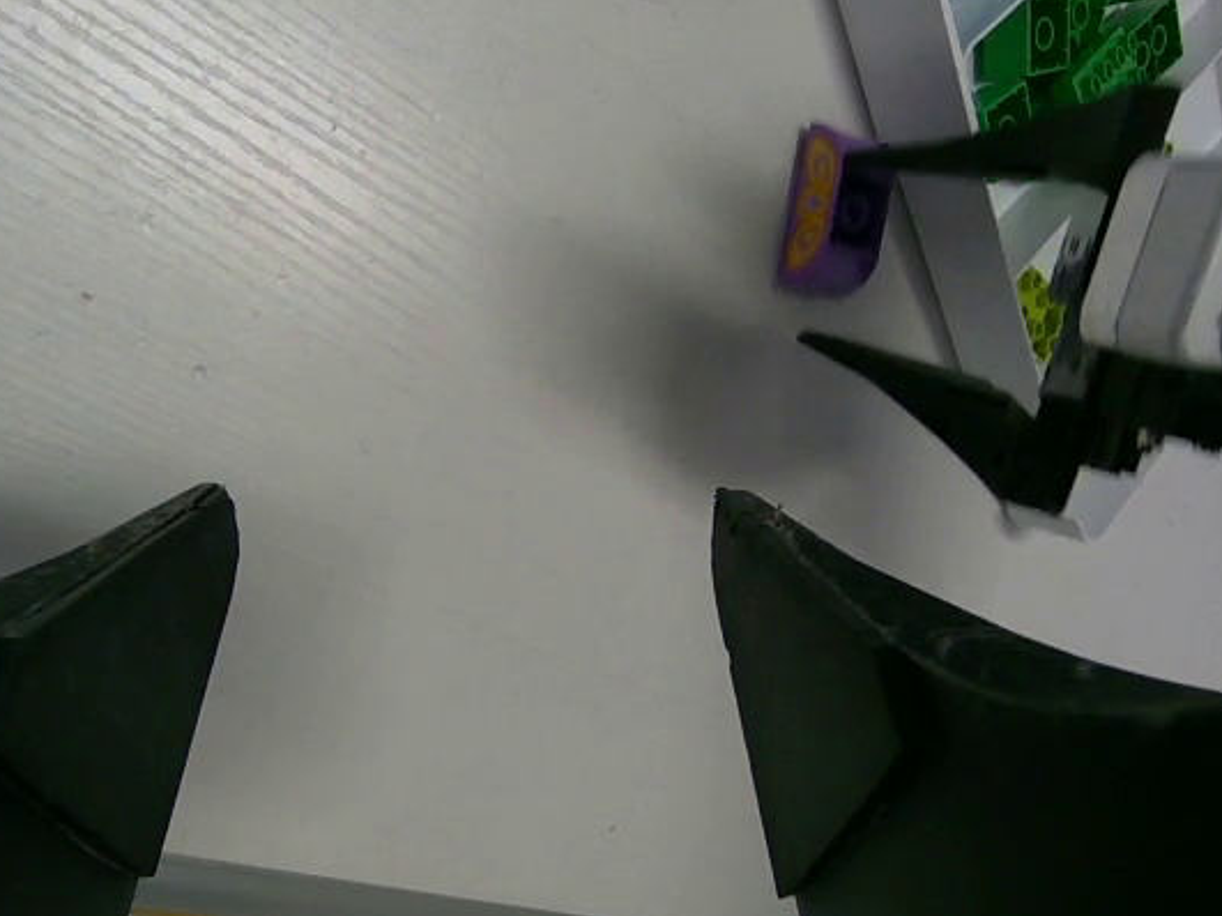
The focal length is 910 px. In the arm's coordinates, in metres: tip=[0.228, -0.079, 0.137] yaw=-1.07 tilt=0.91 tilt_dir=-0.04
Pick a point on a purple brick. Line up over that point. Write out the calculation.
Purple brick: at (838, 201)
Going straight down, the gripper lands at: (241, 412)
Error right in the image ≈ 0.215 m
Error up in the image ≈ 0.066 m
Image right, in the arm's axes = (cos(yaw), sin(yaw)) = (cos(-1.07), sin(-1.07)) = (0.480, -0.877)
Image up, in the arm's axes = (-sin(yaw), cos(yaw)) = (0.877, 0.480)
Move = error right × image right + error up × image up = 0.215 × (0.480, -0.877) + 0.066 × (0.877, 0.480) = (0.161, -0.157) m
Goal = tip + move = (0.228, -0.079) + (0.161, -0.157) = (0.389, -0.236) m
Length of the move = √(0.161² + (-0.157)²) = 0.225 m
Lined up before moving (within 0.02 m)? 0.225 ≥ 0.02, so no
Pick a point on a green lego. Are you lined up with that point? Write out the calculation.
Green lego: at (1029, 42)
Going straight down, the gripper lands at: (241, 412)
Error right in the image ≈ 0.315 m
Error up in the image ≈ 0.134 m
Image right, in the arm's axes = (cos(yaw), sin(yaw)) = (cos(-1.07), sin(-1.07)) = (0.480, -0.877)
Image up, in the arm's axes = (-sin(yaw), cos(yaw)) = (0.877, 0.480)
Move = error right × image right + error up × image up = 0.315 × (0.480, -0.877) + 0.134 × (0.877, 0.480) = (0.269, -0.212) m
Goal = tip + move = (0.228, -0.079) + (0.269, -0.212) = (0.497, -0.291) m
Length of the move = √(0.269² + (-0.212)²) = 0.342 m
Lined up (within 0.02 m)? 0.342 ≥ 0.02, so no
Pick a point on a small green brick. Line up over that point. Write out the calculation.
Small green brick: at (997, 100)
Going straight down, the gripper lands at: (241, 412)
Error right in the image ≈ 0.301 m
Error up in the image ≈ 0.110 m
Image right, in the arm's axes = (cos(yaw), sin(yaw)) = (cos(-1.07), sin(-1.07)) = (0.480, -0.877)
Image up, in the arm's axes = (-sin(yaw), cos(yaw)) = (0.877, 0.480)
Move = error right × image right + error up × image up = 0.301 × (0.480, -0.877) + 0.110 × (0.877, 0.480) = (0.241, -0.211) m
Goal = tip + move = (0.228, -0.079) + (0.241, -0.211) = (0.469, -0.290) m
Length of the move = √(0.241² + (-0.211)²) = 0.320 m
Lined up before moving (within 0.02 m)? 0.320 ≥ 0.02, so no
